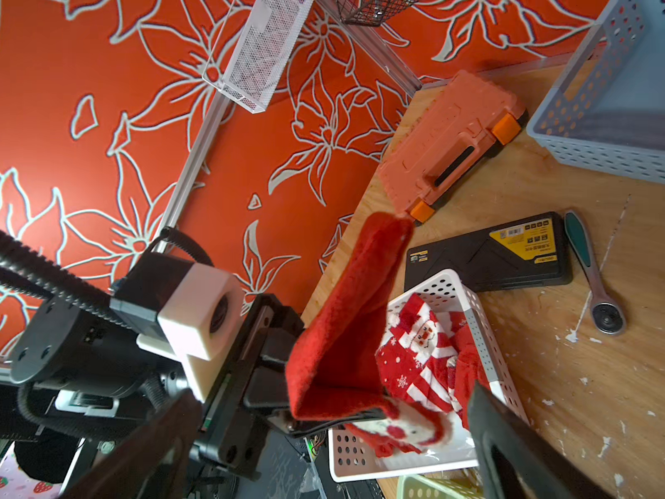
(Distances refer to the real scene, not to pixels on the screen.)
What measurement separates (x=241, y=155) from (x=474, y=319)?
609 millimetres

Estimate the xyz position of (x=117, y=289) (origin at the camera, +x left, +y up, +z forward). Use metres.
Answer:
(0.104, -0.018, 0.136)

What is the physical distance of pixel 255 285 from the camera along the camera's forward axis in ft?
2.681

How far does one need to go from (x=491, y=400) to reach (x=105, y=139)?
0.756m

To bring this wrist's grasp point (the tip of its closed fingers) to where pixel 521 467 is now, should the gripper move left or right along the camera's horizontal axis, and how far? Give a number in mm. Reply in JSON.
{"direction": "right", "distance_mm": 47}

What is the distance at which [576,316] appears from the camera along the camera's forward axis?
33.3 cm

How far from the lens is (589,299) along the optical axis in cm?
32.7

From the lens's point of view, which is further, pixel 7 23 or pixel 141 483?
pixel 7 23

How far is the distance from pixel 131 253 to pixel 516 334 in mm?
782

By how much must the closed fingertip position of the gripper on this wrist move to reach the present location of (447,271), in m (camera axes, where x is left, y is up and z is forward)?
(-0.162, 0.020, 0.301)

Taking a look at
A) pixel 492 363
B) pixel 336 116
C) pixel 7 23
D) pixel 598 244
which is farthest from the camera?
pixel 336 116

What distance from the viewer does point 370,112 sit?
0.792 m

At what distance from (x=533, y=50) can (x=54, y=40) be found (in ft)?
2.856

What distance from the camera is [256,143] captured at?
69.6 centimetres

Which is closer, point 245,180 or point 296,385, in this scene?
point 296,385

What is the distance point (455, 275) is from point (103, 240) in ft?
2.393

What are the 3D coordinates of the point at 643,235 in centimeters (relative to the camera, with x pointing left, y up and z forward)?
(-34.8, 1.5, 31.0)

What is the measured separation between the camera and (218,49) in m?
0.600

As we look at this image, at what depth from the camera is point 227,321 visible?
14.4 centimetres

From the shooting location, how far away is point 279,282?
2.772 ft

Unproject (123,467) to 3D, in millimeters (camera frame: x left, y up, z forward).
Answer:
(48, -46, 65)

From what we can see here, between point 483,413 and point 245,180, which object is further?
point 245,180

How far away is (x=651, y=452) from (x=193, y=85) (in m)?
0.854

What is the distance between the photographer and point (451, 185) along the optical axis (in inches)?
20.33

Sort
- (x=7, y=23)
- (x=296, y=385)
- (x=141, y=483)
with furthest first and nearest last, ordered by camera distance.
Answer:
(x=7, y=23), (x=296, y=385), (x=141, y=483)

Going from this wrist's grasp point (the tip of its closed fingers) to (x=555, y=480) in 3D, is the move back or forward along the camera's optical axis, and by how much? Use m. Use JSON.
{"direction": "back", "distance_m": 0.035}

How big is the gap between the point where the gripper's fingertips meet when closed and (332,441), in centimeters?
44.4
